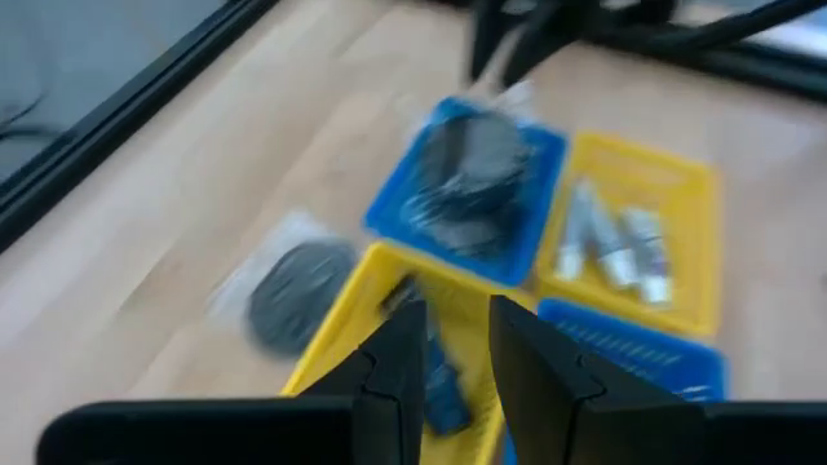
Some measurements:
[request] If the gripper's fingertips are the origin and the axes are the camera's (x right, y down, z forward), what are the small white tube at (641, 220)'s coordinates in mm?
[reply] (179, -33, 242)
